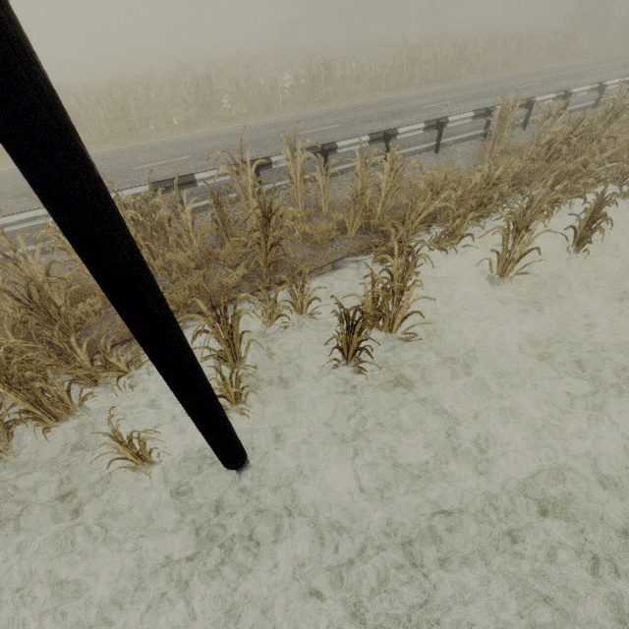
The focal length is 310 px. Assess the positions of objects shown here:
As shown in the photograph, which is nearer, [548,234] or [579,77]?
[548,234]

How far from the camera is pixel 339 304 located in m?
4.17

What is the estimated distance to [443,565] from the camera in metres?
3.26

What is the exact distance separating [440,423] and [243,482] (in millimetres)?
2749

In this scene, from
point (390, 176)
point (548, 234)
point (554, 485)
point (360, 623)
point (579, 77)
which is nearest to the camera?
point (360, 623)

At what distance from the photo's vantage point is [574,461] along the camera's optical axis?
13.0 ft

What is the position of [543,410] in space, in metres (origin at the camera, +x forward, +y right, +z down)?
(4.48, 3.26, 1.37)

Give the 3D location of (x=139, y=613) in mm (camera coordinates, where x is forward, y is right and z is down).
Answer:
(3080, -1718, 2931)

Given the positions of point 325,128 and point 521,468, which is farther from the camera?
point 325,128

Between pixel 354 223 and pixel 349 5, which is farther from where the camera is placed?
pixel 349 5

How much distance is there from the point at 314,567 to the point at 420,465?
1684 millimetres

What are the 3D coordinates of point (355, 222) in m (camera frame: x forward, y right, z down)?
(6.56, 0.85, -1.92)

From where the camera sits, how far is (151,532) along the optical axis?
11.7 ft

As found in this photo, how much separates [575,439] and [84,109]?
19.5 m

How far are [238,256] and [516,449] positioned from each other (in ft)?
17.7

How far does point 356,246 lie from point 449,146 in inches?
260

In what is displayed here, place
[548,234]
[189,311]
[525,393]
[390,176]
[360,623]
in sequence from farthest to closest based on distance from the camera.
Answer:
[548,234], [390,176], [189,311], [525,393], [360,623]

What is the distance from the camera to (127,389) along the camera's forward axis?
492cm

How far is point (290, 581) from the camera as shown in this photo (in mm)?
3213

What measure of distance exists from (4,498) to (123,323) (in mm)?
2623

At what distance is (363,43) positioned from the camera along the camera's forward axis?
97.0ft

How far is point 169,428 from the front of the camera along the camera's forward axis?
445 centimetres
